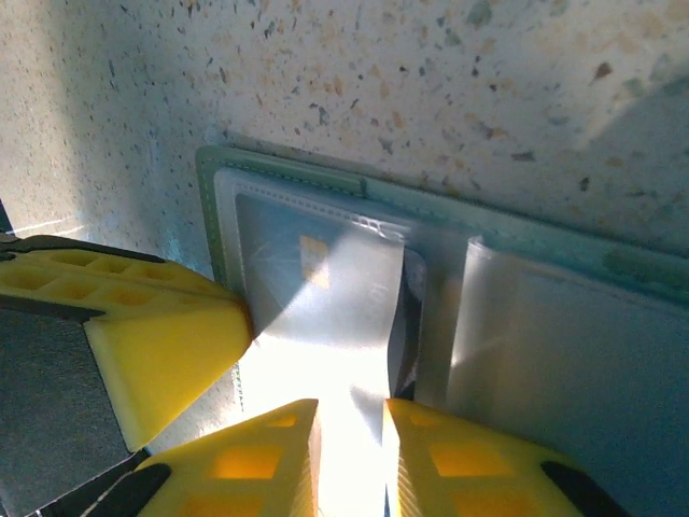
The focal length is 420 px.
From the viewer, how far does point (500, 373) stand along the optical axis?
0.073 meters

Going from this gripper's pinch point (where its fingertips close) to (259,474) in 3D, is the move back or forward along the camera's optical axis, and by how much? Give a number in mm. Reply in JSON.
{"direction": "back", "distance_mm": 22}

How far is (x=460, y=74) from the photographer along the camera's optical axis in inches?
2.54

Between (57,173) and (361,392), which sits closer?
(361,392)

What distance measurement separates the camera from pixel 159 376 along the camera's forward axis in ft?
0.328

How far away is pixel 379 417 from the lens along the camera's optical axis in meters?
0.098

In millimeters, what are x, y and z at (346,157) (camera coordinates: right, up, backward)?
(0, 22, -87)

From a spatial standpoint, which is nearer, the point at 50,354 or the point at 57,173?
the point at 50,354

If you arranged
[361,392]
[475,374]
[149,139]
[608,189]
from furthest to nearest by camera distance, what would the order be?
[149,139]
[361,392]
[475,374]
[608,189]

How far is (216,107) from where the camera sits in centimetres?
11.2

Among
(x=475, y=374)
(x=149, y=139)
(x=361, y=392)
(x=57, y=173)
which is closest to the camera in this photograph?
(x=475, y=374)

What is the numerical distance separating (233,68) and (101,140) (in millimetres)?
112

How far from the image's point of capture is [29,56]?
21.1 centimetres

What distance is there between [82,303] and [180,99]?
65 millimetres

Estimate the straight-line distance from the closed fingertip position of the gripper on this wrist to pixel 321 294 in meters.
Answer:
0.028

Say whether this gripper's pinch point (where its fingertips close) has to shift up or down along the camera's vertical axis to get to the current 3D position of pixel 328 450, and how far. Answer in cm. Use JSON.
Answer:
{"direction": "down", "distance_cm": 1.8}

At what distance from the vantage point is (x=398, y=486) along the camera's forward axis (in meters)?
0.069

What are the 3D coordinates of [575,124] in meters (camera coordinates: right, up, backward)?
(0.031, 0.019, -0.056)

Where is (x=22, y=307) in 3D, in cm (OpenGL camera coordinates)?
(-6.8, -0.9, -8.8)

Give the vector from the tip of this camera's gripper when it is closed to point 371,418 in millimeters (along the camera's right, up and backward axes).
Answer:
(5, -2, -7)

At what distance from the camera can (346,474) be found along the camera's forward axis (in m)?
0.116

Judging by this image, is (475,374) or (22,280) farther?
(22,280)

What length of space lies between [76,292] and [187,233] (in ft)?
0.177

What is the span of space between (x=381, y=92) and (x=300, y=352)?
0.220 ft

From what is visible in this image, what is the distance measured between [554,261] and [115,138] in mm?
172

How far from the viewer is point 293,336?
0.362 ft
